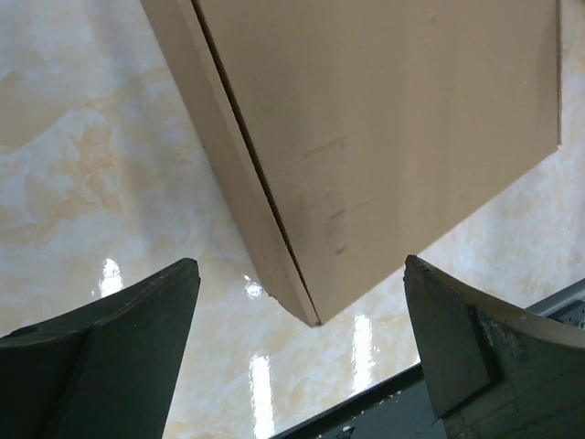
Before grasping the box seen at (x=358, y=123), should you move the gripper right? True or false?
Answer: True.
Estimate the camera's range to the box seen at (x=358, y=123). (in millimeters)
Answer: 180 mm.
